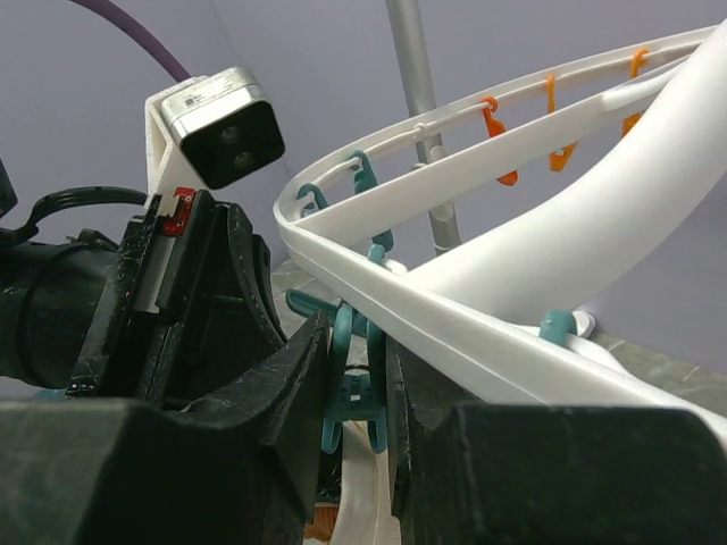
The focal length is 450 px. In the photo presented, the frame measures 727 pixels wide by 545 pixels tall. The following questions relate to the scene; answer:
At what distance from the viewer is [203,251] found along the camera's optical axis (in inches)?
6.63

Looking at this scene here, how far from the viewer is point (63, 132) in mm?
636

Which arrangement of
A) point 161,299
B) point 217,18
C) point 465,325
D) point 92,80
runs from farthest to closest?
point 217,18
point 92,80
point 161,299
point 465,325

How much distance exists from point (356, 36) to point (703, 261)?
1.559ft

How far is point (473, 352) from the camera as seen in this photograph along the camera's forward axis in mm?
93

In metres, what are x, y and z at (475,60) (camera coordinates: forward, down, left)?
(0.476, -0.225, -0.110)

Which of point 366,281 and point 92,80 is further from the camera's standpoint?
point 92,80

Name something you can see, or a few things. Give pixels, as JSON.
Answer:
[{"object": "clothespin", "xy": [343, 392]}]

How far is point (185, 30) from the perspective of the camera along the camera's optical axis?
714 mm

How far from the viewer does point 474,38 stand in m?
0.46

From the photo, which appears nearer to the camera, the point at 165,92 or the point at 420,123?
the point at 165,92

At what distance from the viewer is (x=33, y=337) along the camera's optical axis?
0.528 feet

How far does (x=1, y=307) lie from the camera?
0.528 feet

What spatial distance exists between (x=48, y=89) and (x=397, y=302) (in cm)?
72.4

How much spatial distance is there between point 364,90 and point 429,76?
35.6cm

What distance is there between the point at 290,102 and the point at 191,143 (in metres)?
0.63

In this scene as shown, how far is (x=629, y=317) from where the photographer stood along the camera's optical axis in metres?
0.54

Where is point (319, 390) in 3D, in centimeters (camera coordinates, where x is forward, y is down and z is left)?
(8.4, 2.3, 1.0)
